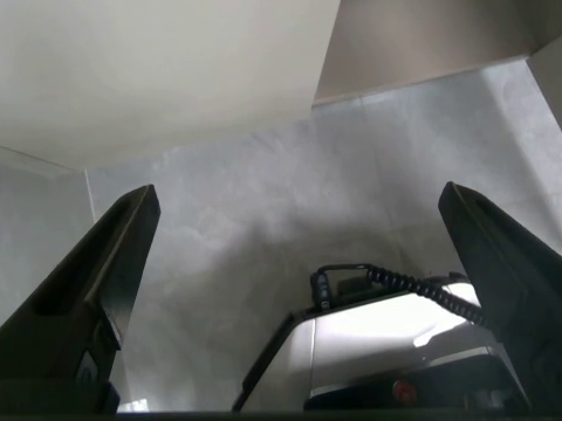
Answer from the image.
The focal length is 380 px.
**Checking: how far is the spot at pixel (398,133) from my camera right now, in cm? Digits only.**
75.9

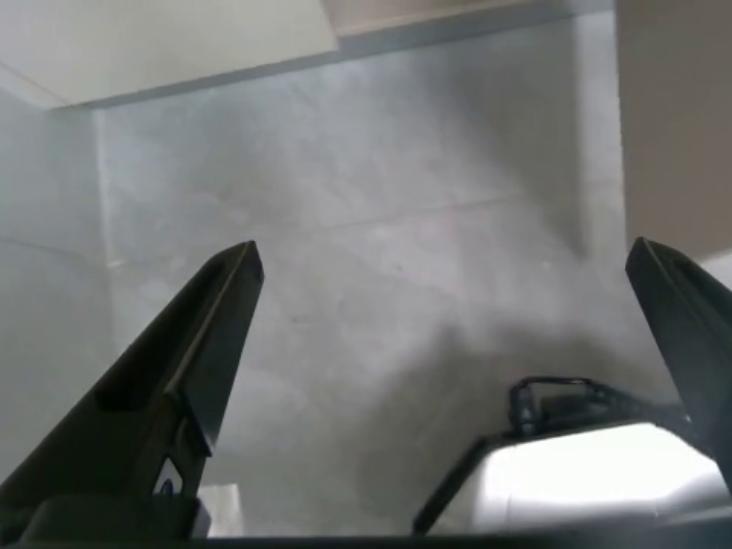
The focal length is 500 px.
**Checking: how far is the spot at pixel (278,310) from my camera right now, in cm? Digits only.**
79.3

